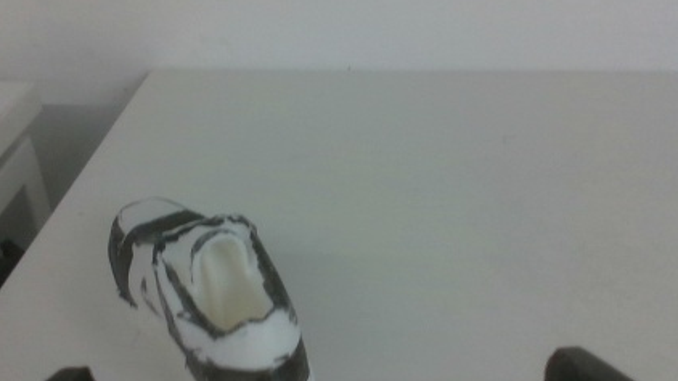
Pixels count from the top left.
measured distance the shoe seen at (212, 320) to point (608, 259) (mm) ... 231
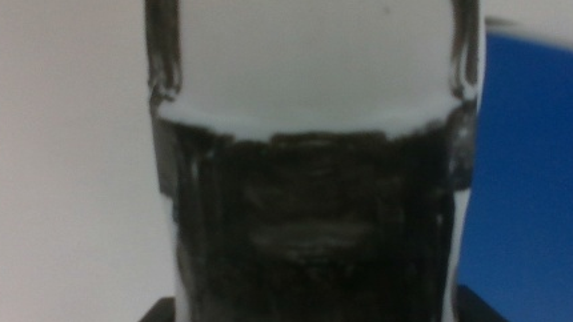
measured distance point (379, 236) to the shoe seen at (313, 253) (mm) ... 9
